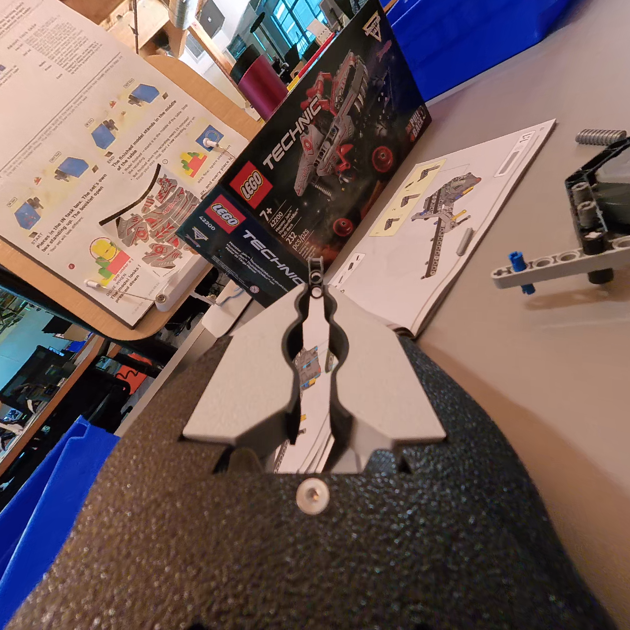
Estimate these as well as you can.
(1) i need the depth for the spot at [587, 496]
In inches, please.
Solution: The camera sees the spot at [587, 496] at a depth of 3.6 in.
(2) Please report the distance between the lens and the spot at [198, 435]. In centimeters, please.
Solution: In this image, the depth of the spot at [198, 435] is roughly 6.4 cm.
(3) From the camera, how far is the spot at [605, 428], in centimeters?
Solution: Seen from the camera, the spot at [605, 428] lies at a depth of 9.7 cm.
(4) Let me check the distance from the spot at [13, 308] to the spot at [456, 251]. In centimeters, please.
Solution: The real-world distance between the spot at [13, 308] and the spot at [456, 251] is approximately 601.6 cm.
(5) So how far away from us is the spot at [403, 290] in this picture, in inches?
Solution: The camera is separated from the spot at [403, 290] by 7.9 in.
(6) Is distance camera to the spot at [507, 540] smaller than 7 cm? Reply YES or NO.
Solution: YES.
